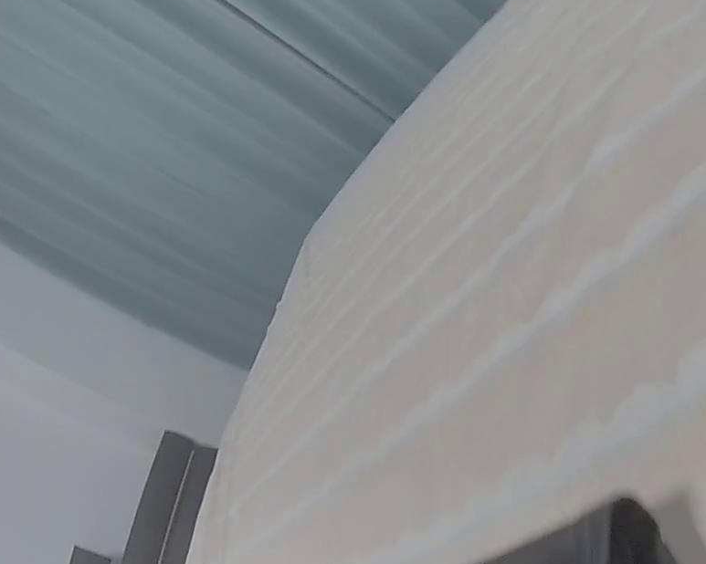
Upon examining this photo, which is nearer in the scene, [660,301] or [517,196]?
[660,301]

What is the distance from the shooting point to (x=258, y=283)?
2201mm

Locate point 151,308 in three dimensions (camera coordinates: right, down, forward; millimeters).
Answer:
(-1015, 107, 2474)

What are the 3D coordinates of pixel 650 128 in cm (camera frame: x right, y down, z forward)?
(14.2, -8.4, 20.4)

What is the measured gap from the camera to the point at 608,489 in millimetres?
124

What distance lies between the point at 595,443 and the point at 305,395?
0.425 metres

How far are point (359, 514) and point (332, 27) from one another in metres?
1.438

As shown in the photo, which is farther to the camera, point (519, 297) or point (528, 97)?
point (528, 97)

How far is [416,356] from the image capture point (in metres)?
0.313

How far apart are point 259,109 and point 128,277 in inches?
45.77

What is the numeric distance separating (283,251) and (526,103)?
5.589 feet

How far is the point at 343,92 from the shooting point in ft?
5.045

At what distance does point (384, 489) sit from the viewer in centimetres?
26.3

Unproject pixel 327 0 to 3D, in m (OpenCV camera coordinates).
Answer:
(-0.126, -0.808, 1.359)

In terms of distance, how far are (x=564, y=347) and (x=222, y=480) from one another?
765 millimetres

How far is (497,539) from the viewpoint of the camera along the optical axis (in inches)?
6.27

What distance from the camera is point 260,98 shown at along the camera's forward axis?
161.4 cm

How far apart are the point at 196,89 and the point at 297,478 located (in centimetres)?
154.0

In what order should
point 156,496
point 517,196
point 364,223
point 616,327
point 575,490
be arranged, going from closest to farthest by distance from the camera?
point 575,490 < point 616,327 < point 517,196 < point 364,223 < point 156,496

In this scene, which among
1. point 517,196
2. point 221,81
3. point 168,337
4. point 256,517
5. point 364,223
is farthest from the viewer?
point 168,337

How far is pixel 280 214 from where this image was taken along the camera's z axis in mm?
1922

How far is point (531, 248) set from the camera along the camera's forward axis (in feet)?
0.810

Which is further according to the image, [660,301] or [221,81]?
[221,81]
